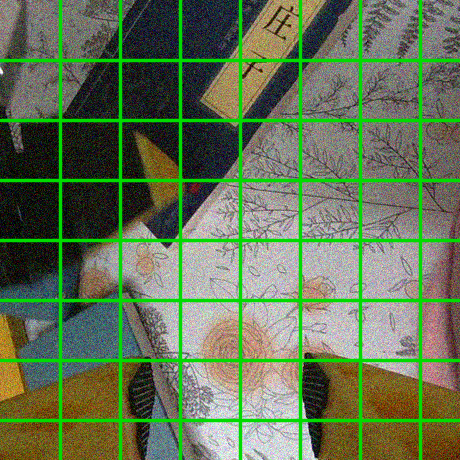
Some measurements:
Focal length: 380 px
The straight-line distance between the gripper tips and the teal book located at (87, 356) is 16 cm.
